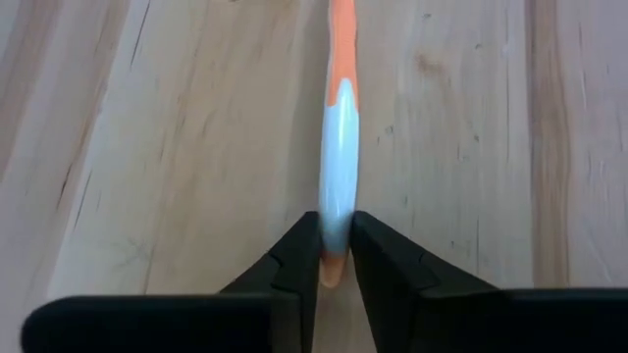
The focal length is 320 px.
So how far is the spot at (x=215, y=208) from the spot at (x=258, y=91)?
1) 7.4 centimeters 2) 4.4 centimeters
2
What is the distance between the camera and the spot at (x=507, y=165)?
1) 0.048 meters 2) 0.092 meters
2
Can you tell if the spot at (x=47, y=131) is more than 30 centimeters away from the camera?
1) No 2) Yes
1
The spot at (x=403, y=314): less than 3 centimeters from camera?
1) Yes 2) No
2
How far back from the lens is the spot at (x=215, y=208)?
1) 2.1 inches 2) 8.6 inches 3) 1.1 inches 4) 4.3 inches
4
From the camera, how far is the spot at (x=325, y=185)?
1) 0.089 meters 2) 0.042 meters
1
